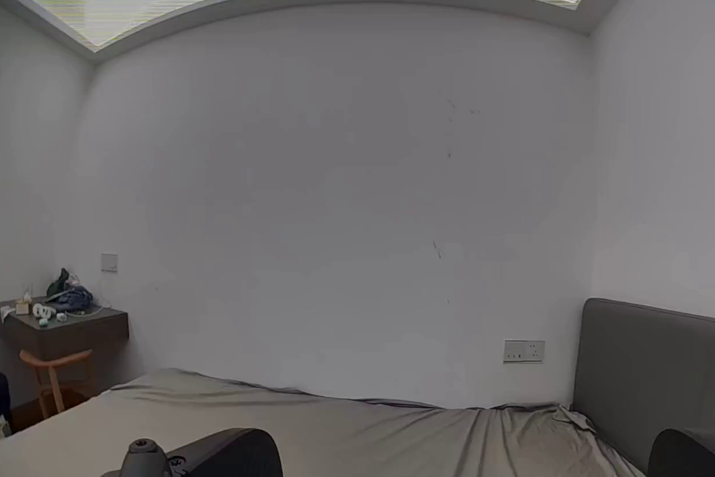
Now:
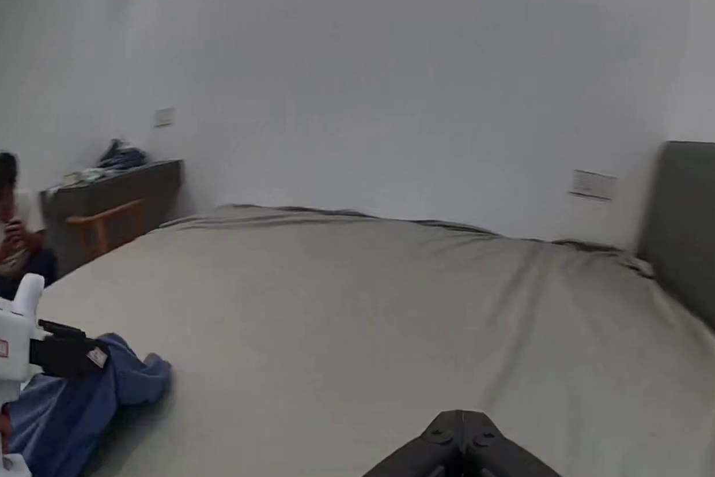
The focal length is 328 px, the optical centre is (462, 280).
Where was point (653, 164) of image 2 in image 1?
[577, 320]
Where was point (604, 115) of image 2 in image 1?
[529, 283]
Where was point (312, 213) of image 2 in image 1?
[258, 389]
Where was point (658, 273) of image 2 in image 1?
[592, 424]
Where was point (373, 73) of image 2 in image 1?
[310, 255]
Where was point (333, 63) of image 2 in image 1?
[273, 241]
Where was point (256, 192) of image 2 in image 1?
[202, 361]
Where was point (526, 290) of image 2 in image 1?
out of view
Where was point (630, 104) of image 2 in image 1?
[553, 268]
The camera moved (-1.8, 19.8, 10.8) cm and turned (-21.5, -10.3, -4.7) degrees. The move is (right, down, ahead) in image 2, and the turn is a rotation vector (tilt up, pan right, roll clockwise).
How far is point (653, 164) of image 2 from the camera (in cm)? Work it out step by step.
Match in image 1: (577, 320)
Lens distortion: too large to triangulate
Estimated depth ≈ 113.7 cm
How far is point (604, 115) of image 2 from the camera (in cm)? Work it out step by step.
Match in image 1: (529, 283)
Lens distortion: too large to triangulate
Estimated depth ≈ 108.3 cm
